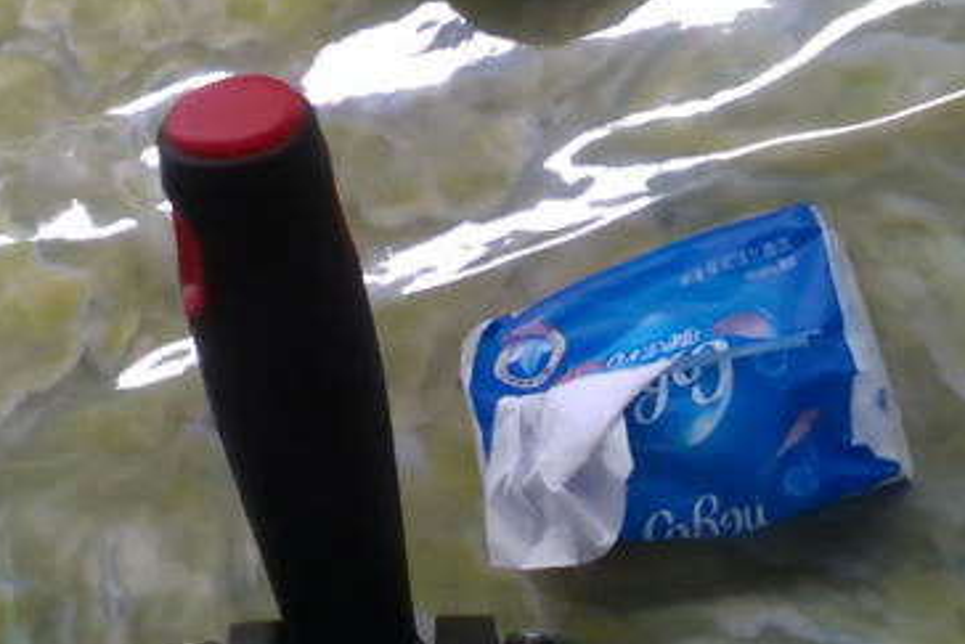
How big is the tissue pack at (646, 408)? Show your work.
Real size: about 14.1 cm
Edge pixels: (483, 463), (870, 334)
Apparent size = sqrt((870 - 483)^2 + (463 - 334)^2) = 408 px
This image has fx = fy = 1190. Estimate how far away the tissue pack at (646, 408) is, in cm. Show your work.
Depth = focal length * real size / apparent size = 1190 * 14.1 / 408 = 41.1 cm
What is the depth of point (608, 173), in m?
0.51
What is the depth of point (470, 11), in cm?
57.3
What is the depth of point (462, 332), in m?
0.52
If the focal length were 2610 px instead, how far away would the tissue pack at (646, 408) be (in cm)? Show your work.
Depth = focal length * real size / apparent size = 2610 * 14.1 / 408 = 90.2 cm
